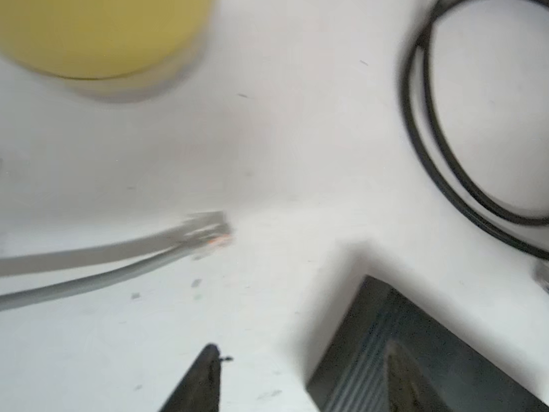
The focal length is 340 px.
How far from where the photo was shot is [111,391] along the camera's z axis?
7.09 inches

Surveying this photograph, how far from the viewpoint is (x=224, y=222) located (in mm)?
192

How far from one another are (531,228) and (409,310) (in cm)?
12.0

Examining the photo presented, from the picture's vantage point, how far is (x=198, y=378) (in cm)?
8.5

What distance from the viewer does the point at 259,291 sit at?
19.2cm

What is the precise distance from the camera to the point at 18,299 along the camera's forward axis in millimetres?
177

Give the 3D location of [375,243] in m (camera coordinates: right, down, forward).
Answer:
(0.062, 0.020, 0.203)

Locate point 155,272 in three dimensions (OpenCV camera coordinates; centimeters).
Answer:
(-6.1, 3.1, 18.6)

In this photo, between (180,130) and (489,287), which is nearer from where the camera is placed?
(180,130)

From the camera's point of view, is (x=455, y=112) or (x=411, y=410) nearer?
(x=411, y=410)

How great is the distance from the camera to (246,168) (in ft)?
0.640

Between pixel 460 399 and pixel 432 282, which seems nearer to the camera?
pixel 460 399

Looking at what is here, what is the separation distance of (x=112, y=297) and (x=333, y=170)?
134mm

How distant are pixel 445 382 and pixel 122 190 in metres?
0.191

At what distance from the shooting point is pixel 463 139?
21.7cm

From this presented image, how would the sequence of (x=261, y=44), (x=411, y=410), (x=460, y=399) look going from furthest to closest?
1. (x=261, y=44)
2. (x=460, y=399)
3. (x=411, y=410)

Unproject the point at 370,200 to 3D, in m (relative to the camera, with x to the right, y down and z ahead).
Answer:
(0.060, -0.004, 0.205)

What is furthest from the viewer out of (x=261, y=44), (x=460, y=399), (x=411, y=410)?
(x=261, y=44)

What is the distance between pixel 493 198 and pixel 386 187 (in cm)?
7.9

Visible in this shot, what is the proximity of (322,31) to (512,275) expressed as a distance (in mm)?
194

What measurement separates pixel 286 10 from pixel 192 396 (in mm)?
201

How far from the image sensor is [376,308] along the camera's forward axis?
0.172m

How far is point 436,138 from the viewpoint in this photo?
20.6cm
